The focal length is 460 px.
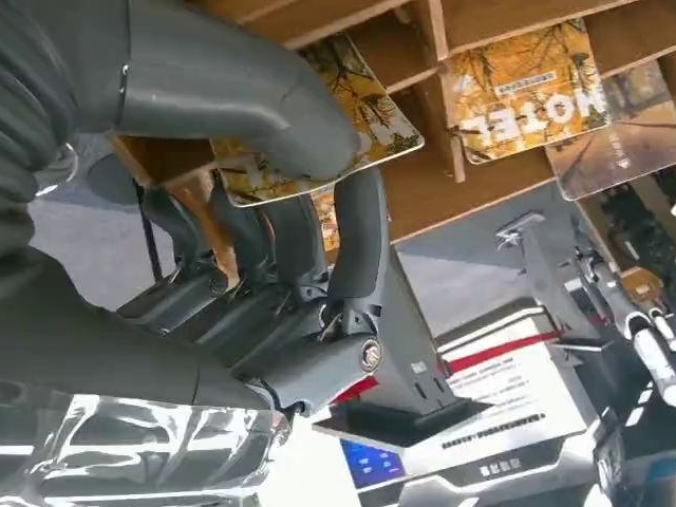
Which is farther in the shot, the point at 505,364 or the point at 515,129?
the point at 505,364

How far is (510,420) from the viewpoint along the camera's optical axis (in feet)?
20.726

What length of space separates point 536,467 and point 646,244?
549.7 cm

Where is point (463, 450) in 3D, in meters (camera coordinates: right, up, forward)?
(1.830, -2.882, 6.605)

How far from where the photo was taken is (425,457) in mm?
6889

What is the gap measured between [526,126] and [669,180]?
6.673 feet

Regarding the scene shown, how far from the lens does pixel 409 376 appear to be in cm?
125.2

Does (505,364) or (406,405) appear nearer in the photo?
(406,405)

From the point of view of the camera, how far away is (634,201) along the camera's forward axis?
1.764 metres

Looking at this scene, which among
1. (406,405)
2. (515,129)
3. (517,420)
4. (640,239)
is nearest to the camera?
(515,129)

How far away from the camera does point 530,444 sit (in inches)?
242.43

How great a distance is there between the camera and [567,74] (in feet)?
0.575

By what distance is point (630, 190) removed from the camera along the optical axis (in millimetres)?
1806

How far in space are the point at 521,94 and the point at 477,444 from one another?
7.202 metres

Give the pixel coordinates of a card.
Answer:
(374, 121)

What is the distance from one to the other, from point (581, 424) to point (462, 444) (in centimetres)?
165.8

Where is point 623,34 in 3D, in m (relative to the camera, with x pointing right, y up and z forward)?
(0.117, 0.090, 0.185)

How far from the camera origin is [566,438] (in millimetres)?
5945
